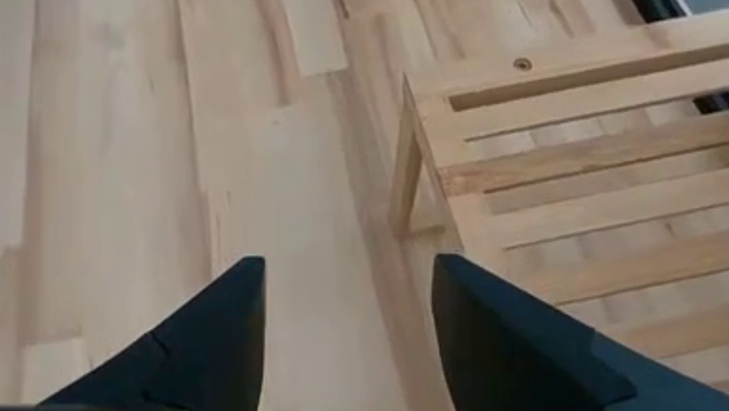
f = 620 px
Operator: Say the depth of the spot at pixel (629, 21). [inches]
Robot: 21 inches
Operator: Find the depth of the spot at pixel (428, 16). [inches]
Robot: 21 inches
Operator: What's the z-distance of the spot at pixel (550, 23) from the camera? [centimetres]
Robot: 53 centimetres
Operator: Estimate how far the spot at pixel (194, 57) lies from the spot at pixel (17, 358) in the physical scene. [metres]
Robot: 0.27 metres
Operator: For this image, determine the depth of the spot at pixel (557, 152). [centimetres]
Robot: 28 centimetres
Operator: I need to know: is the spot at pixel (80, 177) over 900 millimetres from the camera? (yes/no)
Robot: no
